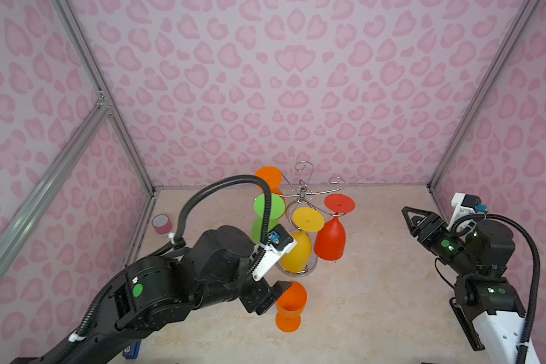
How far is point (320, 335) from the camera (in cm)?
85.7
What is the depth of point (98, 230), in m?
0.940
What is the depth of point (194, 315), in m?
0.898
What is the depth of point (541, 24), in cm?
75.8
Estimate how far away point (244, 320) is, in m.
0.884
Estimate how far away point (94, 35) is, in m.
0.820
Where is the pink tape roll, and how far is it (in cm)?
(162, 225), 104.3 cm
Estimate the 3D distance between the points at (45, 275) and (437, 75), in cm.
122.7
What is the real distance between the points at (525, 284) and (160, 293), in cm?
96.2
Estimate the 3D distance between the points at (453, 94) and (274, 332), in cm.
94.0
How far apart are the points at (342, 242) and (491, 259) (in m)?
0.342
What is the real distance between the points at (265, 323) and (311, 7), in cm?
88.8
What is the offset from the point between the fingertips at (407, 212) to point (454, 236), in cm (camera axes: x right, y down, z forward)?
5.3, 5.1, -10.0
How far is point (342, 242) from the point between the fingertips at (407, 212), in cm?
17.9
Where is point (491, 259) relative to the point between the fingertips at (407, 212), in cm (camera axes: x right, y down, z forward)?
5.8, 8.2, -20.1
